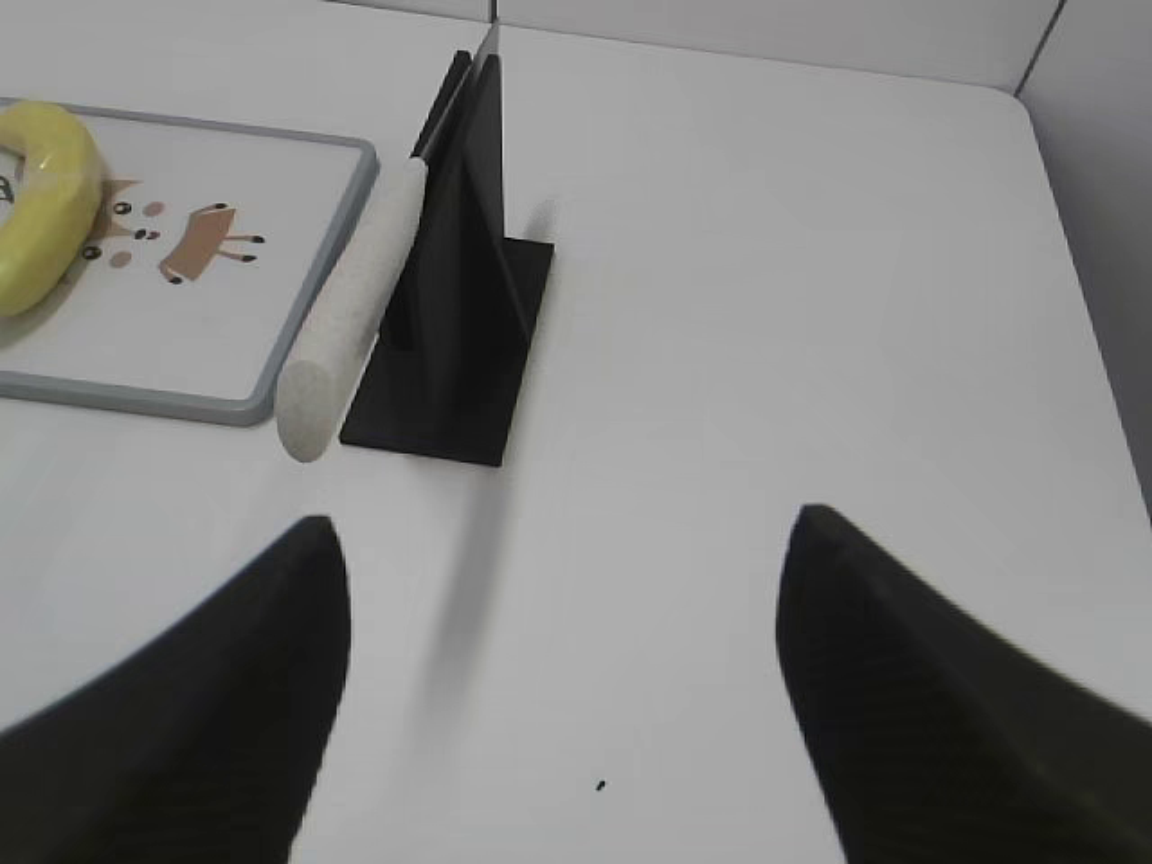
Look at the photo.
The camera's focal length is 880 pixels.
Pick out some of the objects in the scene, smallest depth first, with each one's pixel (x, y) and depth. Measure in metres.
black metal stand: [443, 375], 0.409 m
yellow banana: [58, 200], 0.467 m
white tray: [197, 276], 0.479 m

